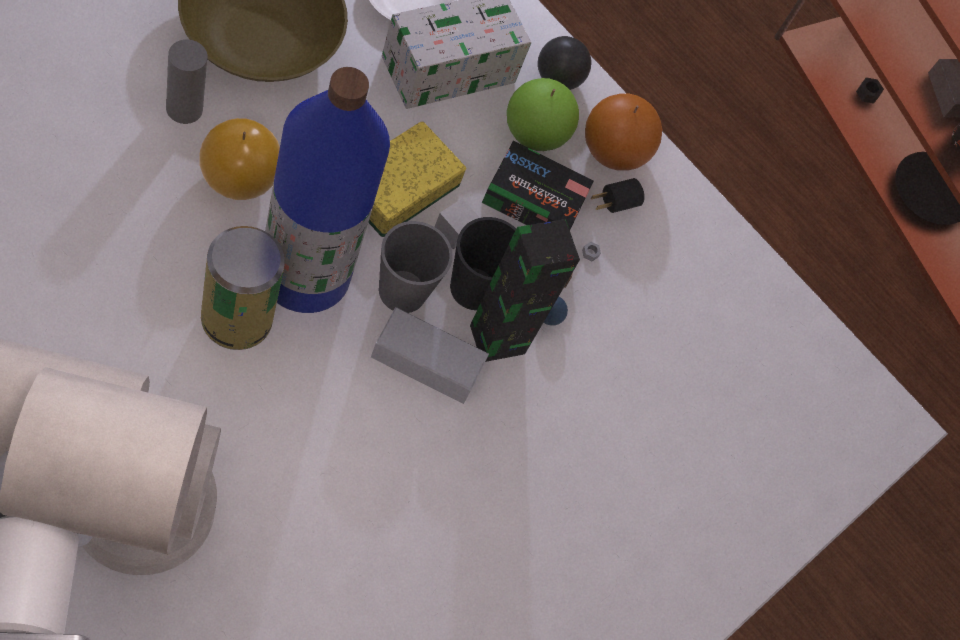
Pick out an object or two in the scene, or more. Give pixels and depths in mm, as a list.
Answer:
- nut (594, 249): 1460 mm
- bowl (266, 34): 1488 mm

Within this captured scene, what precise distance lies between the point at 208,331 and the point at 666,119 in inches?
52.55

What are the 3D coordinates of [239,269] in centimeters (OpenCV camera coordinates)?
(-20.5, -4.3, 123.1)

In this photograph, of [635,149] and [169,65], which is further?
[635,149]

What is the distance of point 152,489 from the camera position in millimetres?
843

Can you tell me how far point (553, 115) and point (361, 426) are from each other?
0.374 m

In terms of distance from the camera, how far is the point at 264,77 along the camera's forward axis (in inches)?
55.75

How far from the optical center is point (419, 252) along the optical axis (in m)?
1.373

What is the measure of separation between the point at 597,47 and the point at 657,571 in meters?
1.379

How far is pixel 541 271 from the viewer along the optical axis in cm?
122.4

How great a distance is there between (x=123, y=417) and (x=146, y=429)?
0.016m

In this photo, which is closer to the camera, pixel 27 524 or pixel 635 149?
pixel 27 524

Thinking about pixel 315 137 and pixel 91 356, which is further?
pixel 91 356

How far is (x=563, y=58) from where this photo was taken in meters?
1.496

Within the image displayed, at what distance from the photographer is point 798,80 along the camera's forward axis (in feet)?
8.452

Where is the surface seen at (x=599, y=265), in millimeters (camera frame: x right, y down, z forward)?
(120, -55, 1457)

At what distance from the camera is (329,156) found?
1.144 m

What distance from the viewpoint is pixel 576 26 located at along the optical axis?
2520 mm
